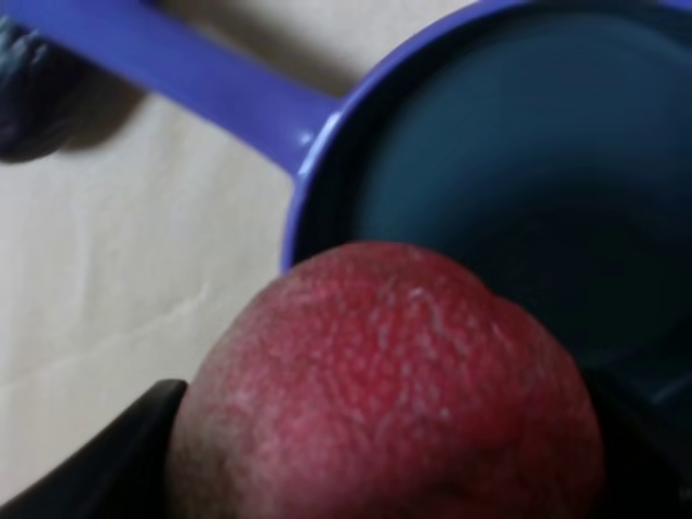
Input: How much distance separates the camera from the purple pan at column 324, row 141?
[a] 6.5 inches
[b] 13.5 inches
Output: a
Input: Camera-to-spot at pixel column 280, row 64 range?
[a] 8.0 inches
[b] 1.8 inches
[c] 3.8 inches
[d] 0.8 inches
Output: a
Input: At what distance from the camera does the spot at pixel column 297, row 293 appear?
[a] 3.7 inches
[b] 8.0 inches
Output: a
Input: Looking at this photo, what's the depth of the spot at pixel column 364, row 360?
[a] 3.2 inches
[b] 6.2 inches
Output: a
Input: Which is more close to camera, the spot at pixel column 670, row 235 or the spot at pixel column 236, row 71?
[a] the spot at pixel column 236, row 71
[b] the spot at pixel column 670, row 235
Output: a
